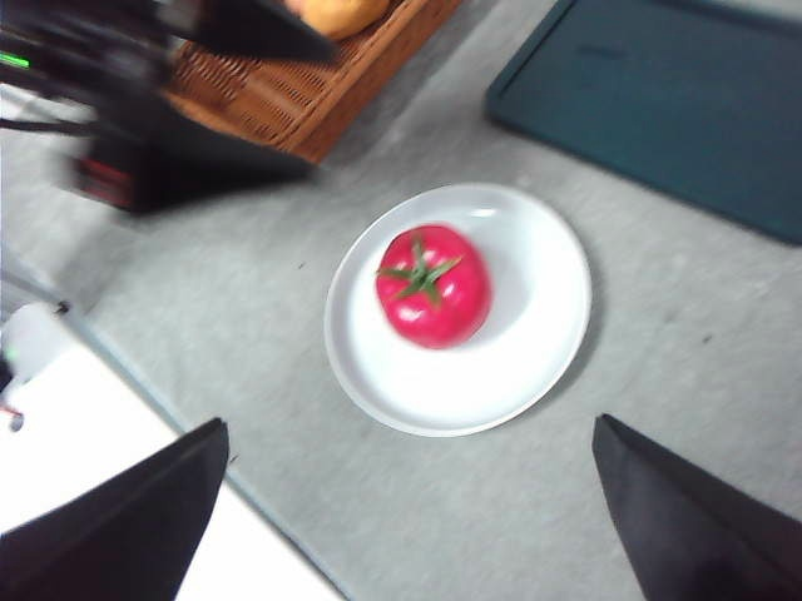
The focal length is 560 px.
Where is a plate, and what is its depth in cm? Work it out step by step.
Pixel: (526, 339)
Edge pixels: (337, 380), (578, 240)
Apparent size = √((578 − 337)² + (380 − 240)²) = 279 px
Actual size ≈ 18.9 cm
Depth = focal length × actual size / apparent size = 560 × 18.9 / 279 = 37.9 cm
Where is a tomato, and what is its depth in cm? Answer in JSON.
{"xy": [432, 286], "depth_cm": 34.3}
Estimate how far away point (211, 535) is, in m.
0.395
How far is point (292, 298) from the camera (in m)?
0.453
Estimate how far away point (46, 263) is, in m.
0.561
